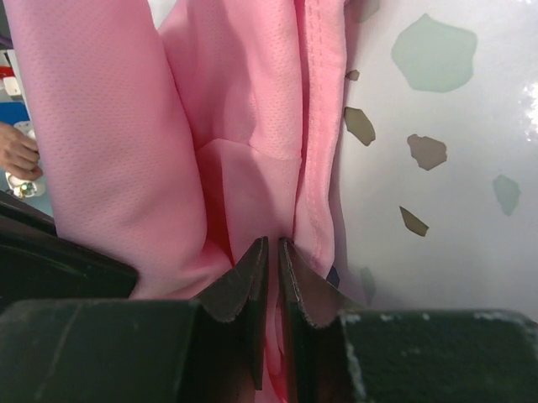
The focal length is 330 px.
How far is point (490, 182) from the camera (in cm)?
7.2
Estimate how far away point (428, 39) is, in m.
0.07
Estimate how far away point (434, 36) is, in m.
0.07
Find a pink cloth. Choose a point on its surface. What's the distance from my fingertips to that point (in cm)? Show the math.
Where the fingertips would meet: pixel (272, 246), depth ≈ 14.9 cm
Pink cloth: pixel (187, 134), depth ≈ 12.6 cm
Ahead = object depth − fingertip depth = 12.6 − 14.9 = -2.3 cm
Right of the fingertips ≈ -3.2 cm
Down from the fingertips ≈ -4.5 cm
Total distance = √(ahead² + right² + down²) = √((-2.3)² + (-3.2)² + (-4.5)²) = 6.0 cm
